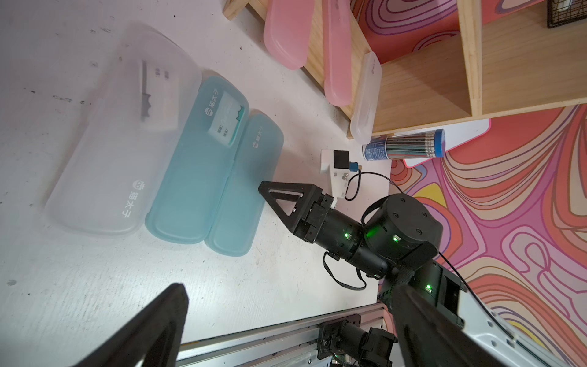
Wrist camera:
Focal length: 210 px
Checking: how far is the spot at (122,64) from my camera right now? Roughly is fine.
23 centimeters

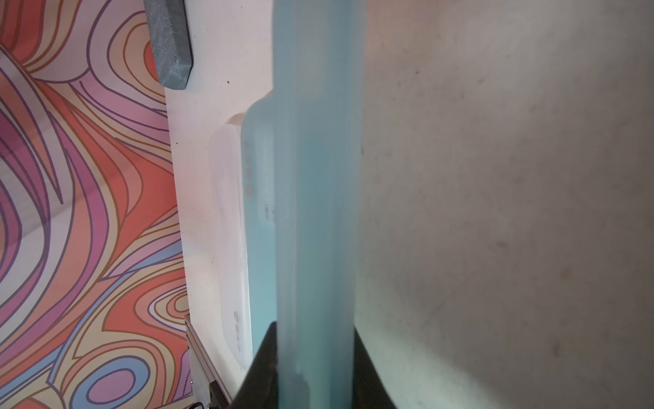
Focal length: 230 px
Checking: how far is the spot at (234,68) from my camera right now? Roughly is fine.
21 centimeters

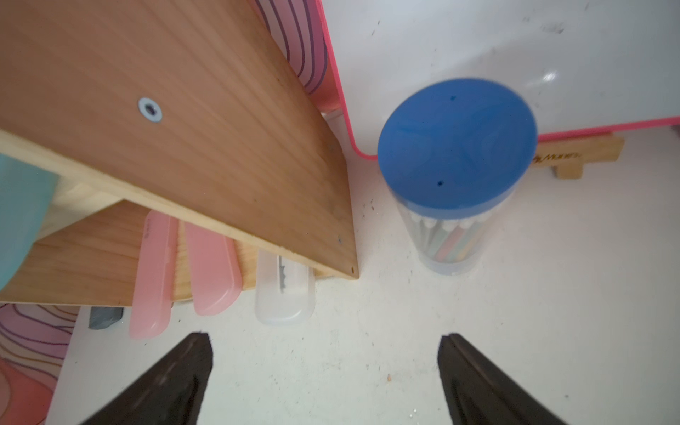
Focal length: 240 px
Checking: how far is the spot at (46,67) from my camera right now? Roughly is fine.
8 centimeters

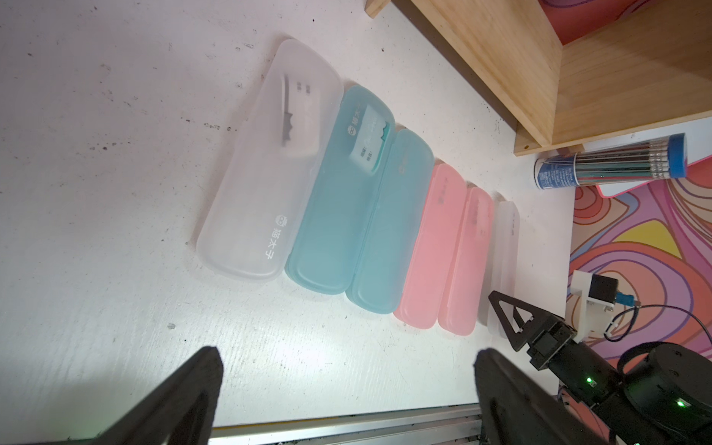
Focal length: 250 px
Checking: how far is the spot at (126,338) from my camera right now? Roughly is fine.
19 centimeters

